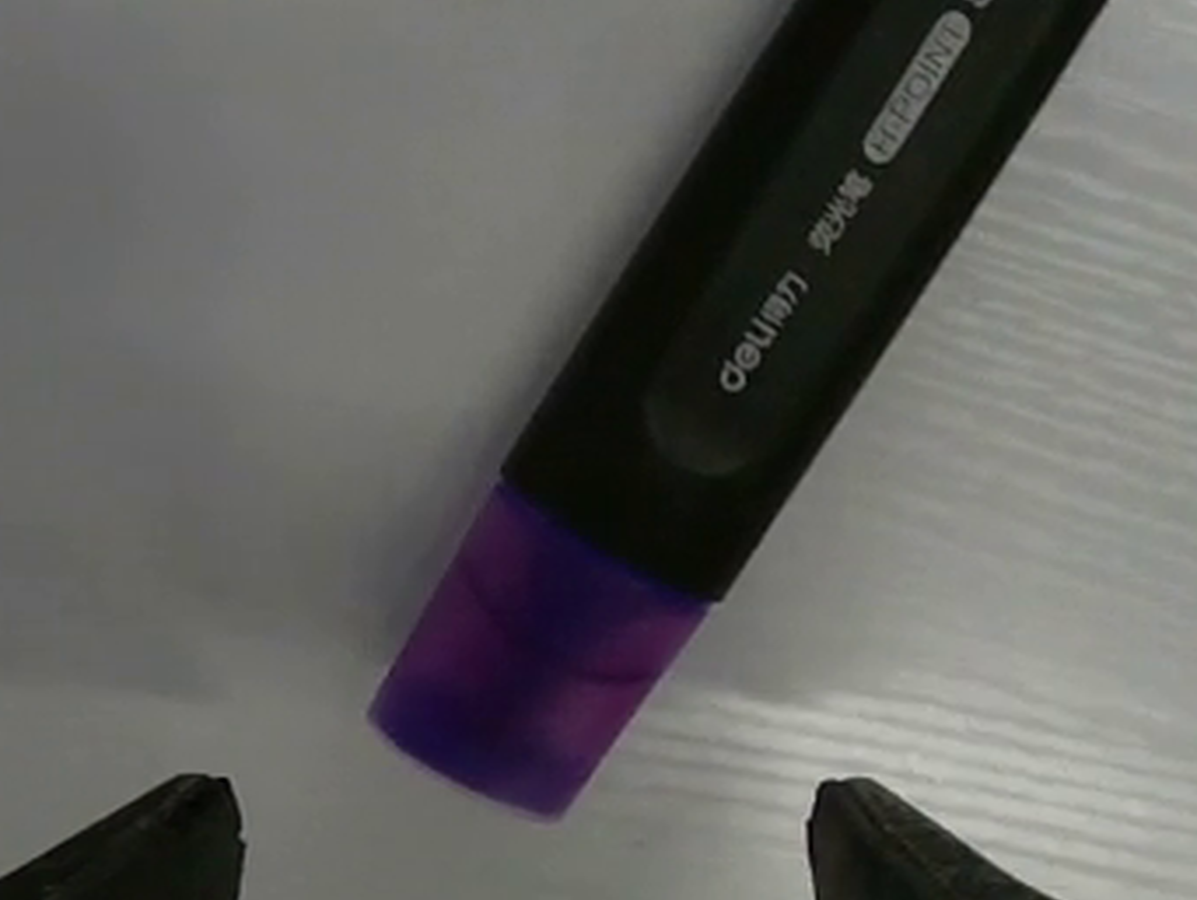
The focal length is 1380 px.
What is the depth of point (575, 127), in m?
0.128
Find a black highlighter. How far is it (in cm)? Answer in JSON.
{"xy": [810, 285], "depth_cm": 13.0}
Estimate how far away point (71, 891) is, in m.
0.107
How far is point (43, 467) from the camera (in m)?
0.141
